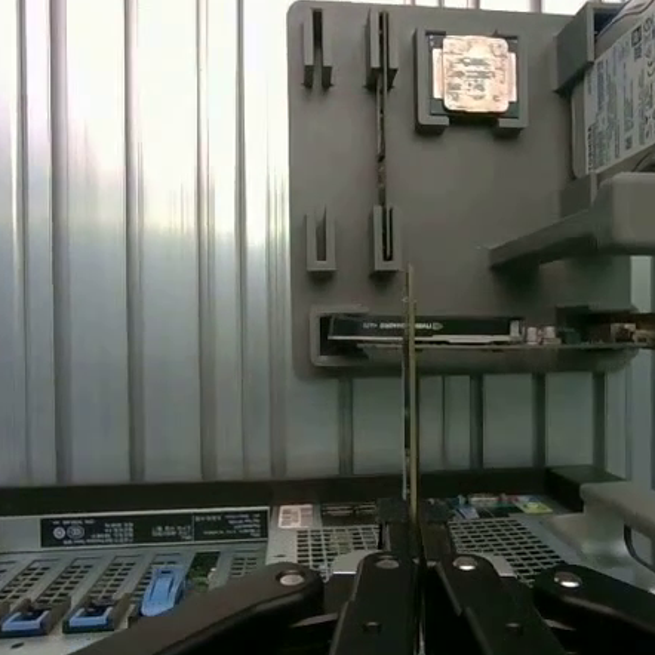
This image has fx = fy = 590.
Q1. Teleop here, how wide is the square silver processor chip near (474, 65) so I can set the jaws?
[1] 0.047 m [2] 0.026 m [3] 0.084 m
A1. 1

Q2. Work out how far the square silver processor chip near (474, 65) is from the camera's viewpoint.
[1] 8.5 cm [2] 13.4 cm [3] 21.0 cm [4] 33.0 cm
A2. 4

